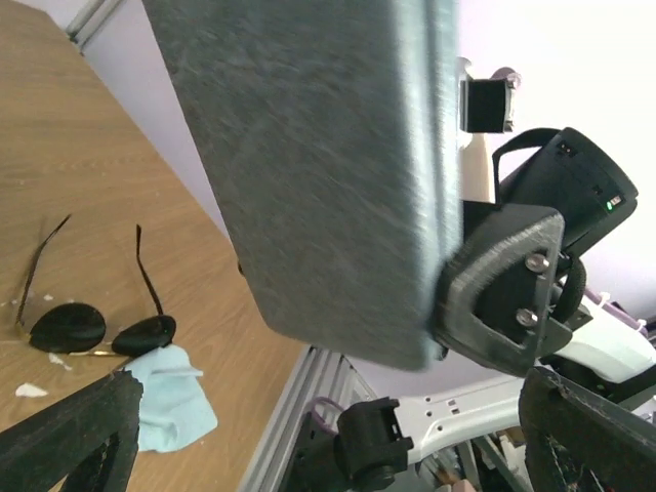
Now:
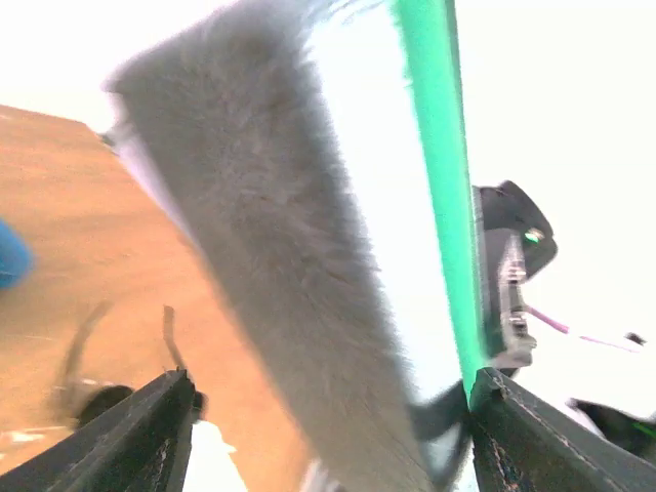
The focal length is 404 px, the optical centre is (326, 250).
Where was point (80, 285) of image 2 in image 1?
[36, 194]
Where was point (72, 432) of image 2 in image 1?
[23, 349]
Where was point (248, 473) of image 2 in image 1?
[220, 400]
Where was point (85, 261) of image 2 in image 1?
[43, 169]
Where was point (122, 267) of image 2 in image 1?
[87, 179]
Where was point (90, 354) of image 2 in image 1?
[47, 269]
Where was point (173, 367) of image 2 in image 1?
[143, 289]
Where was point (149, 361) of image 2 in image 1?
[115, 281]
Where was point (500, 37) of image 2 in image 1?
out of view
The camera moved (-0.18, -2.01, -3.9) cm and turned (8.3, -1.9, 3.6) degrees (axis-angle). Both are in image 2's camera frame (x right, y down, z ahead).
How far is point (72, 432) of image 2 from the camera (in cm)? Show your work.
Same point in image 1: (23, 349)
Lens distortion: small
With the camera's turn undone = (23, 349) rotated by (-8.3, 1.9, -3.6) degrees = (38, 430)
Shift in x = 38 - 72 = -34 px
Pixels from centre = 38 - 326 = -288 px
Depth = (focal length * move right - pixels from centre * move ahead) / shift = (404 * (-0.18) - (-288) * (-3.9)) / (-34) = (-72.72 - 1123.2) / (-34) = -1195.92 / (-34) = 35.2 cm
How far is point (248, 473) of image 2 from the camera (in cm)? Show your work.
Same point in image 1: (220, 400)
Lens distortion: small
With the camera's turn undone = (220, 400) rotated by (-8.3, 1.9, -3.6) degrees = (239, 476)
Shift in x = 239 - 248 = -9 px, too small to triangulate
Estimated depth ~ 47.6 cm
